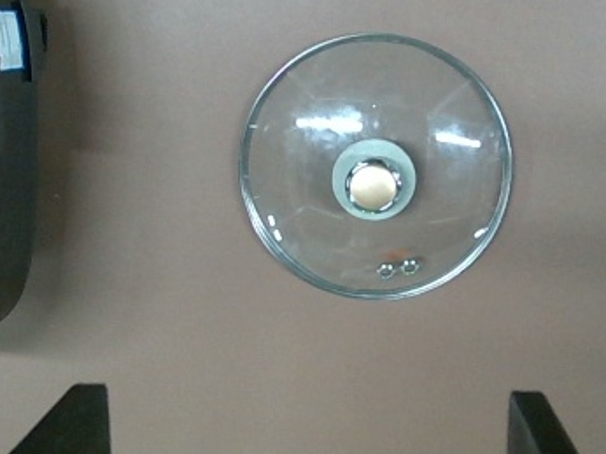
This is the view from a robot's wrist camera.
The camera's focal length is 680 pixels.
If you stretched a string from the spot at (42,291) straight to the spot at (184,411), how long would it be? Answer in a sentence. Going straight from the spot at (42,291) to the spot at (184,411) covers 18.0cm.
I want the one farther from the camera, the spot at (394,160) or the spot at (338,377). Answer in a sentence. Of the spot at (394,160) and the spot at (338,377), the camera is farther from the spot at (338,377).
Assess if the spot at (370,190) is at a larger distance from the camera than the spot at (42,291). no
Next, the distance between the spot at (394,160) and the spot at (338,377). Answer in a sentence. The distance of the spot at (394,160) from the spot at (338,377) is about 23.0cm.
